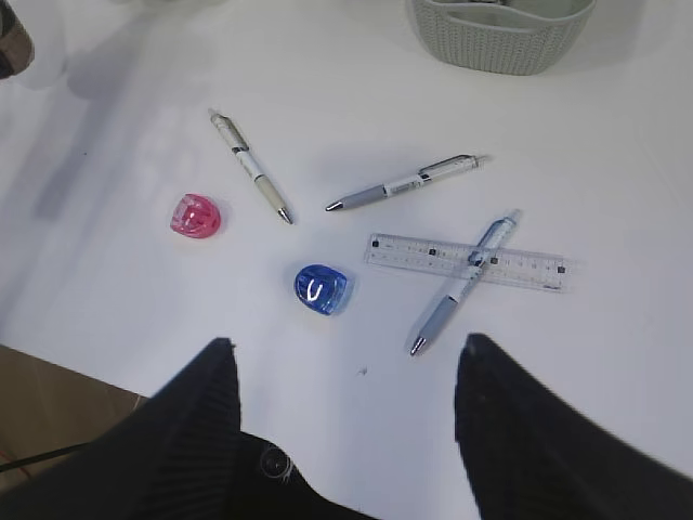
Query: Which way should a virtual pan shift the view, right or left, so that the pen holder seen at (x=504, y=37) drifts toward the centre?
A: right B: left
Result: A: right
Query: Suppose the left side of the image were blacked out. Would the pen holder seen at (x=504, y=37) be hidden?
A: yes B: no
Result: B: no
